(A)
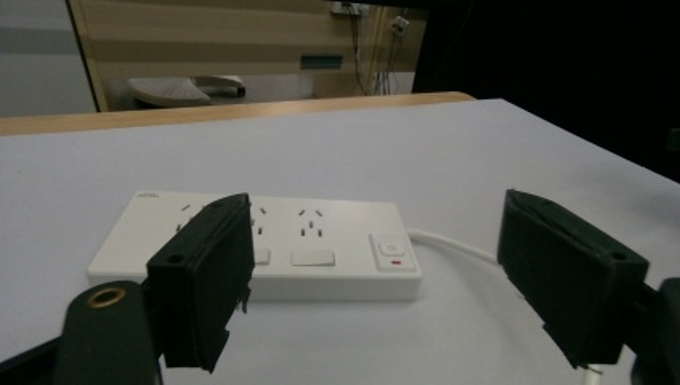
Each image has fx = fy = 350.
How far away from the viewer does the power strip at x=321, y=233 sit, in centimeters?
26.4 cm
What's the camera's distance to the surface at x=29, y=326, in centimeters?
19.9 cm
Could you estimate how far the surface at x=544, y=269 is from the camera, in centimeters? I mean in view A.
8.0 cm
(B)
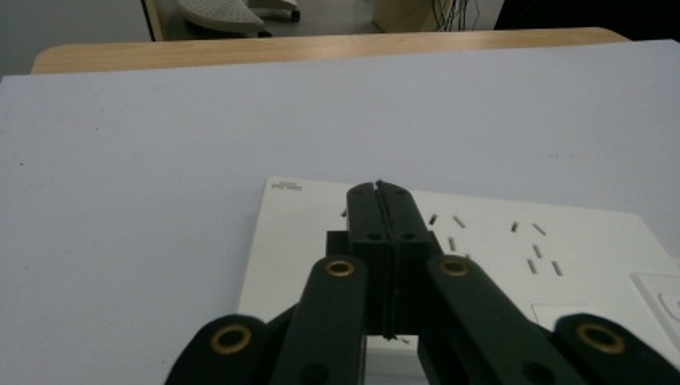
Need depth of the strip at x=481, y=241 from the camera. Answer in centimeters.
17.1 cm
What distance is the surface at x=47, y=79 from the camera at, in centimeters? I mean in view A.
111.6 cm
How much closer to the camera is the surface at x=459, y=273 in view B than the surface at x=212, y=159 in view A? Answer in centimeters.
29.9 cm
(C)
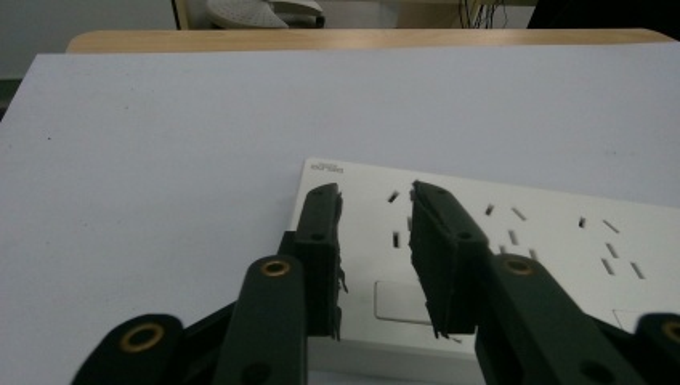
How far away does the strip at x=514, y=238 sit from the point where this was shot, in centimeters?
14.7 cm
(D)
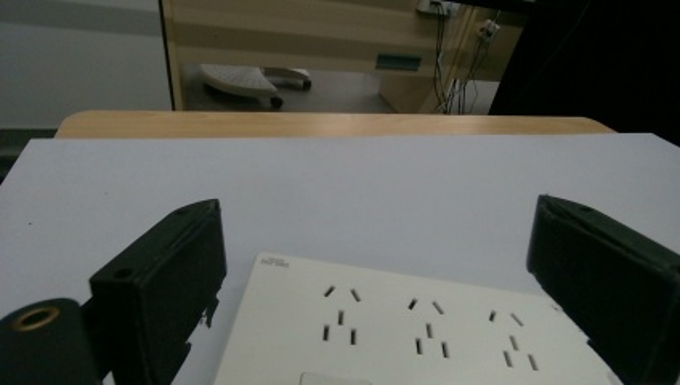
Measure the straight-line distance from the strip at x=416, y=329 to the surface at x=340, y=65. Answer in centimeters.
138.2 cm
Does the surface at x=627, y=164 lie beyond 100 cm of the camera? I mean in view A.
No
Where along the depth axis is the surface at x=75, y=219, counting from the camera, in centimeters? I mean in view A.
27.2 cm
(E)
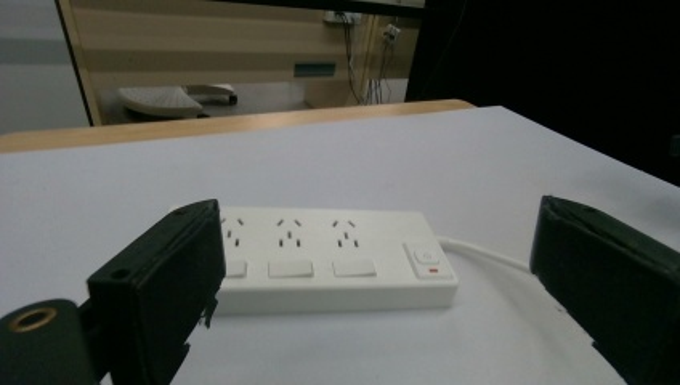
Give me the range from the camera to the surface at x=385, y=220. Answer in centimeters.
30.0 cm
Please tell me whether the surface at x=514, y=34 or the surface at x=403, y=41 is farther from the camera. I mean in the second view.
The surface at x=514, y=34
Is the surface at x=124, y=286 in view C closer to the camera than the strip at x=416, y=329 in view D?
Yes
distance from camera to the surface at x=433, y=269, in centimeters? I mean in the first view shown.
28.4 cm
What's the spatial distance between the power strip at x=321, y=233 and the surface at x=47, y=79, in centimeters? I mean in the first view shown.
132.4 cm
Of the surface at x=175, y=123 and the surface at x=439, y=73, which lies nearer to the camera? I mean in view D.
The surface at x=175, y=123
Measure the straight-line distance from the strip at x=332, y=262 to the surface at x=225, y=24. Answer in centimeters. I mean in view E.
134.4 cm
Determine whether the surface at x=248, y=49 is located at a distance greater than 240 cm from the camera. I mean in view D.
No
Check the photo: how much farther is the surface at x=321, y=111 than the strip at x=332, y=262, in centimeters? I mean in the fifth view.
34.5 cm
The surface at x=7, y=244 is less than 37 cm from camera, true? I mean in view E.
Yes
